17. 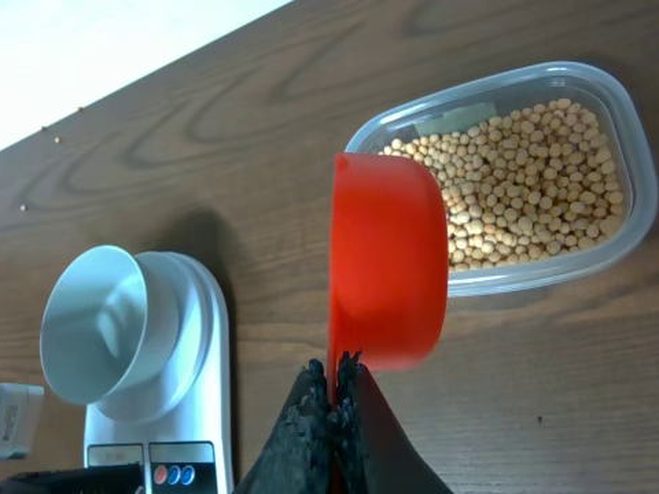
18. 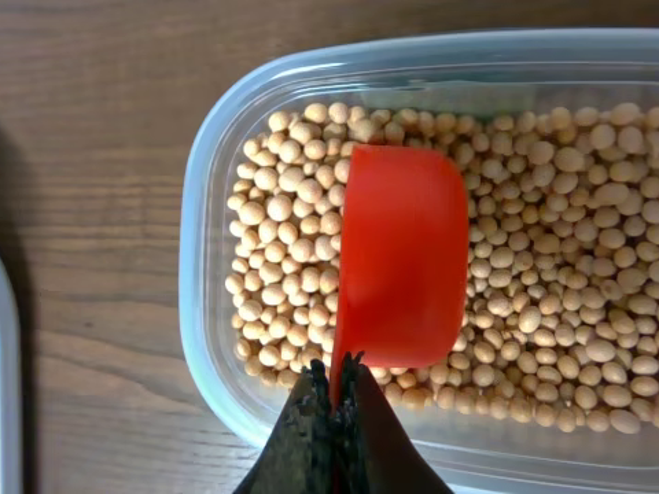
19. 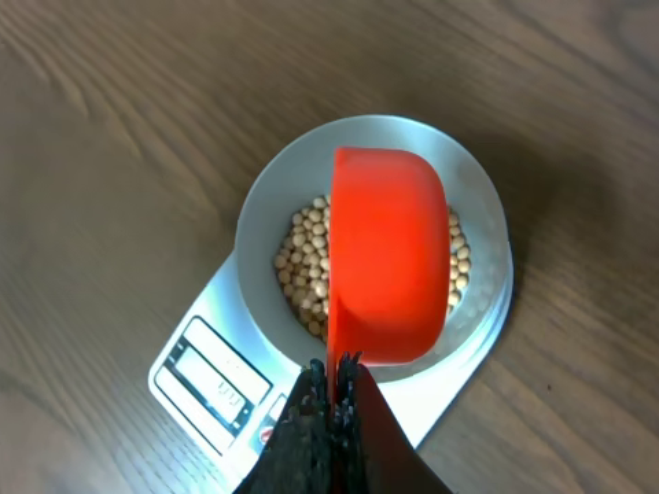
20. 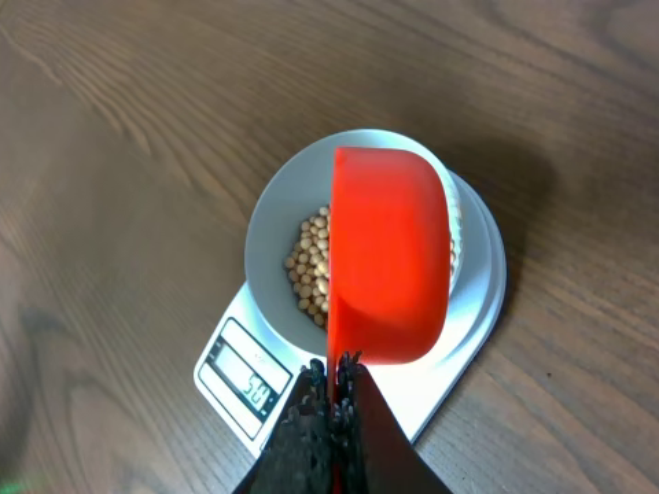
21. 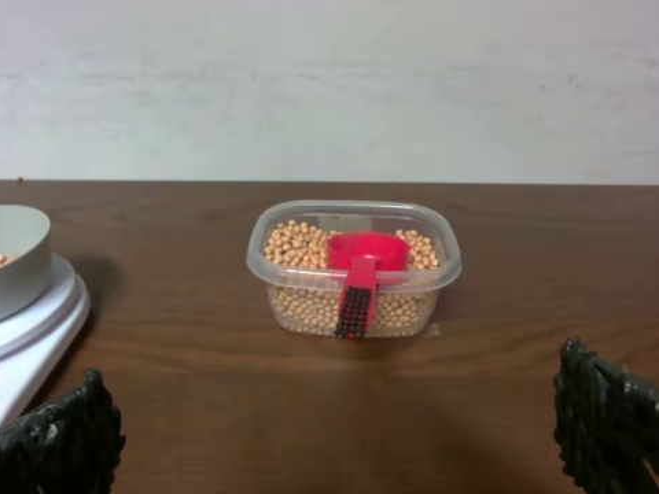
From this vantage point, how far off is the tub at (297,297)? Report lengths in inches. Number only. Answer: 12.9
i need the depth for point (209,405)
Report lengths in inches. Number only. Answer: 11.7
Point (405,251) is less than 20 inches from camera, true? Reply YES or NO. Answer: YES.
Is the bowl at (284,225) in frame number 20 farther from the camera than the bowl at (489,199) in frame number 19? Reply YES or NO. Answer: YES.
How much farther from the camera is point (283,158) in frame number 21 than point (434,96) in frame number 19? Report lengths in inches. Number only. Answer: 12.3
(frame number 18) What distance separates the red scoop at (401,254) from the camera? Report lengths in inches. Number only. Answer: 4.0
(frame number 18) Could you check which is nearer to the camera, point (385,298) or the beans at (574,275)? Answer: point (385,298)
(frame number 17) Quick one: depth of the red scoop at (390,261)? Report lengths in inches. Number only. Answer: 4.0
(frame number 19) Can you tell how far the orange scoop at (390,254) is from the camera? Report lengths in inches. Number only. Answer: 3.9
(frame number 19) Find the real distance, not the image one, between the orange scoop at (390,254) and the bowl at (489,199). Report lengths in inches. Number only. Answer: 4.1
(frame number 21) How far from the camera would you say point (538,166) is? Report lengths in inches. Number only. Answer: 24.0
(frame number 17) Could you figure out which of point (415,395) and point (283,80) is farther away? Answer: point (283,80)
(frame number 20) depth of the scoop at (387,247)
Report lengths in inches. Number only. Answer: 3.9
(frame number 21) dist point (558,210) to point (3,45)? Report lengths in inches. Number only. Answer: 27.8
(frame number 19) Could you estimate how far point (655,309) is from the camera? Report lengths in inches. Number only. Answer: 9.2
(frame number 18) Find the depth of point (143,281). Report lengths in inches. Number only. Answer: 8.6
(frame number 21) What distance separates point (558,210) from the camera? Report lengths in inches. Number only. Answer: 21.8
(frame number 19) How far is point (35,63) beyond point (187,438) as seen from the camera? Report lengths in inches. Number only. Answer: 4.2
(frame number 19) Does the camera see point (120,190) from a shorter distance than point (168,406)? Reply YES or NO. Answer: NO.
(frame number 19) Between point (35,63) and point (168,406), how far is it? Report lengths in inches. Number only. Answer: 13.1
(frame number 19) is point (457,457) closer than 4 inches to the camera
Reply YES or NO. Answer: NO.
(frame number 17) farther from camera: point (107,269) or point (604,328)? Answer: point (107,269)
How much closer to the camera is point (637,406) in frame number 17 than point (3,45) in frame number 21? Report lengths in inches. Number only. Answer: 11.0
